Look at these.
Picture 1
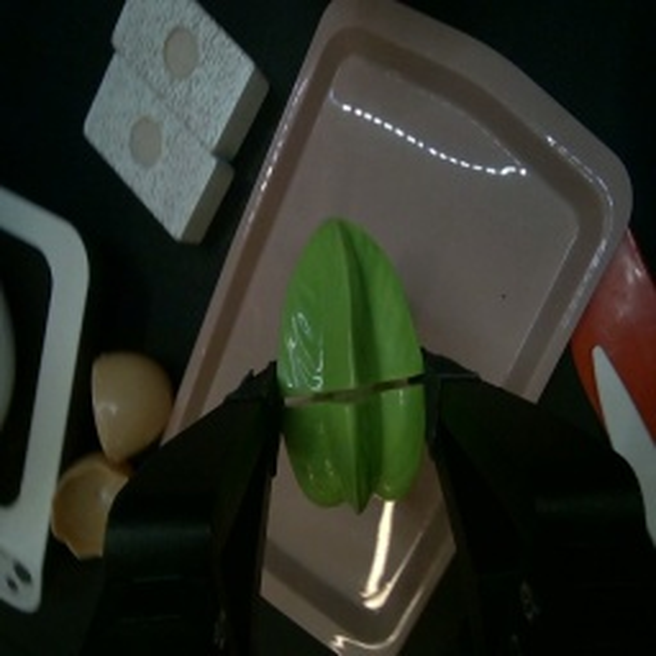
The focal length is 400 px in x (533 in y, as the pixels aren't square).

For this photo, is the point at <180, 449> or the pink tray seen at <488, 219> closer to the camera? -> the point at <180, 449>
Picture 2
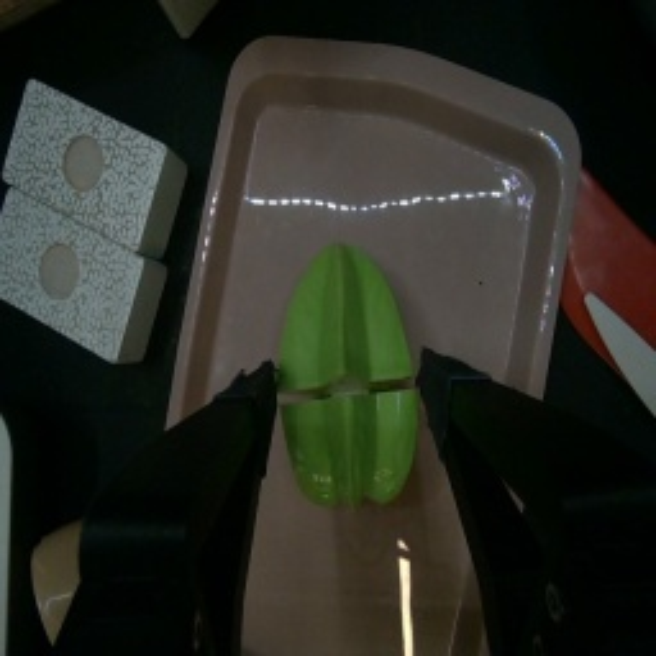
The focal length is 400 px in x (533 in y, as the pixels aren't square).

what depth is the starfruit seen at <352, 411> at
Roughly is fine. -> 14 centimeters
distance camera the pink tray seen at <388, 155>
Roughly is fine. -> 18 centimeters
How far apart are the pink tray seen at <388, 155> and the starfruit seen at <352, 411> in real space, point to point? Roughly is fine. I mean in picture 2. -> 9 centimeters
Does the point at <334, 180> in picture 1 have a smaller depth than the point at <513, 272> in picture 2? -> no
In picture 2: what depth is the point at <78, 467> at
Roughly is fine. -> 20 centimeters
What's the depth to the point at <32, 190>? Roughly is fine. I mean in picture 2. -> 18 centimeters
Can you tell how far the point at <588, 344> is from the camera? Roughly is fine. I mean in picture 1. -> 18 centimeters
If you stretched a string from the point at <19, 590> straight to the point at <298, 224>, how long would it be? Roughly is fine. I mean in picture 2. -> 17 centimeters
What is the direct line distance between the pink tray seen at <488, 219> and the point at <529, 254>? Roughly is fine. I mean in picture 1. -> 2 centimeters
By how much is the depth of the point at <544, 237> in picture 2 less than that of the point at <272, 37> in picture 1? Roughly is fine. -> 4 centimeters
